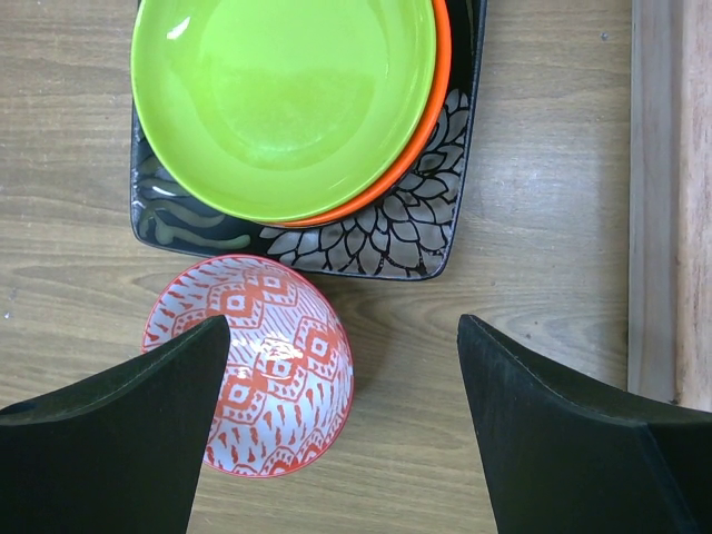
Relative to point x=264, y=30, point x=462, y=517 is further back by 53 millimeters.
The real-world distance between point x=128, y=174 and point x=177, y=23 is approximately 112 millimeters.
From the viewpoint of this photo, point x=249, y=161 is 218 millimeters away.
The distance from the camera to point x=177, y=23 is 216 millimeters.
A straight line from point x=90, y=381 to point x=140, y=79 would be 179 millimeters long.
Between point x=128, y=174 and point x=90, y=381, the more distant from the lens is point x=128, y=174.
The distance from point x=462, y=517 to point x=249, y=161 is 242 millimeters.
